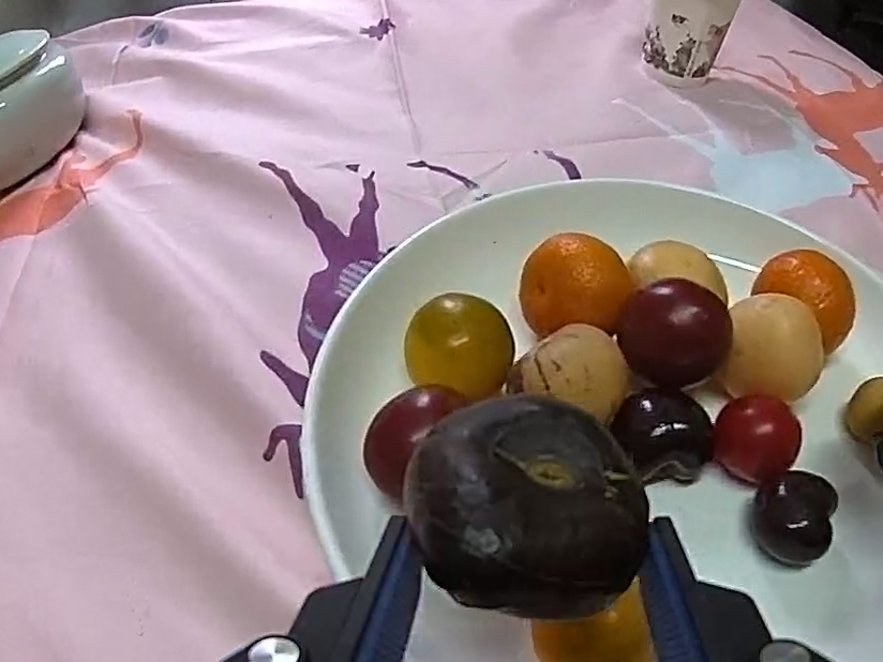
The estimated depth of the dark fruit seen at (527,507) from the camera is 4 inches.
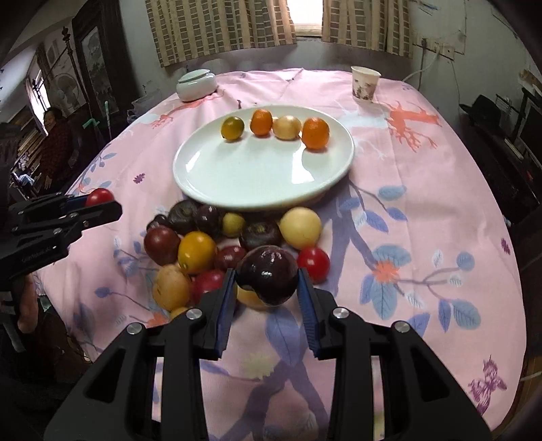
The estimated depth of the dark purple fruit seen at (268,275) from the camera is 4 inches.
